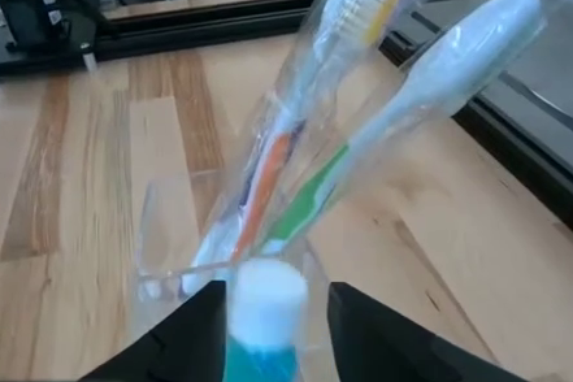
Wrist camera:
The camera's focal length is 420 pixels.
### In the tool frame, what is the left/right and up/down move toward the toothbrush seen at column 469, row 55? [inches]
It's 1.8 in to the right and 2.3 in up.

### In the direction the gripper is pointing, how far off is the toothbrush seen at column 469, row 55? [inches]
0.4 in.

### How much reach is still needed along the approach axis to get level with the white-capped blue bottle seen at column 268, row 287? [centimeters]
I'd say 1.6 cm.

